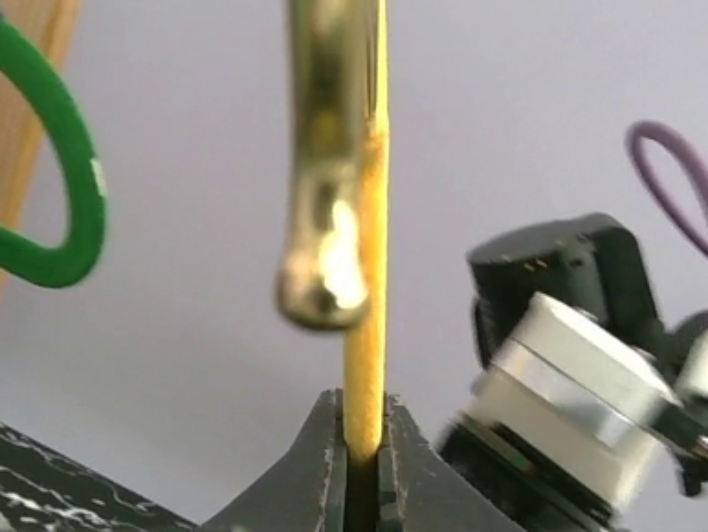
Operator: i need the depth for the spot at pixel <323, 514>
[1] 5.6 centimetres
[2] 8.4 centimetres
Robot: 2
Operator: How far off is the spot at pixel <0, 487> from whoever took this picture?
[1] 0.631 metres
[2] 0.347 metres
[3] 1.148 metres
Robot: 1
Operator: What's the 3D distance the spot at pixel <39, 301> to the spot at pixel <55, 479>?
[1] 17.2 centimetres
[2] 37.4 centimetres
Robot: 1
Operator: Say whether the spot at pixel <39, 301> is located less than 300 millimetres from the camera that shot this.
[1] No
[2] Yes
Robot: 1
